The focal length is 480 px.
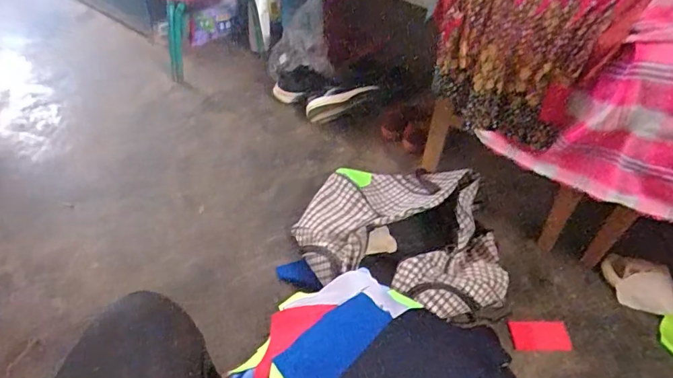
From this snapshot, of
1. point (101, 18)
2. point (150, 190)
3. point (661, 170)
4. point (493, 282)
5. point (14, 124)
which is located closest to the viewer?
point (661, 170)

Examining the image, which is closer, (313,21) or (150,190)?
(150,190)

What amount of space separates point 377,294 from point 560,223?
0.641m

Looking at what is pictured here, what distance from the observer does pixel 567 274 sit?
111.0cm

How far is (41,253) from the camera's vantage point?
3.498 ft

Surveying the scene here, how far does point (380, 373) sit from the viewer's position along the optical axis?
555mm

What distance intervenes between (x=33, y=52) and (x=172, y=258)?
0.957 m

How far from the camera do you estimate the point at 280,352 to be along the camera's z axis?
1.942ft

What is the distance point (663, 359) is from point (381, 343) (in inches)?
30.28

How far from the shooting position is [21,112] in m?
1.348

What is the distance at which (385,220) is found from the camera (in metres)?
1.101

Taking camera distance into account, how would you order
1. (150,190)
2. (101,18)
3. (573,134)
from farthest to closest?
(101,18)
(150,190)
(573,134)

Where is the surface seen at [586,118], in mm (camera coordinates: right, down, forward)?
(458, -129, 882)

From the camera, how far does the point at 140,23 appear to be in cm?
157.6

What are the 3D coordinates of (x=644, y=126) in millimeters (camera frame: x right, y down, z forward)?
(519, -106, 811)

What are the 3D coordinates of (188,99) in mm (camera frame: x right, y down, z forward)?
(-439, -266, 1426)

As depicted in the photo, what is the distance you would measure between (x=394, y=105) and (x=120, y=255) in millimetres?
822

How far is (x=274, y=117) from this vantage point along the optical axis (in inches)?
54.36

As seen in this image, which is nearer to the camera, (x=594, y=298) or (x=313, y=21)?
(x=594, y=298)

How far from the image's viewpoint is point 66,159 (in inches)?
50.08

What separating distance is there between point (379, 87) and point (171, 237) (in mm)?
713

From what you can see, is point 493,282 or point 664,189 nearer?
point 664,189

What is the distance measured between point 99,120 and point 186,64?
0.303 meters
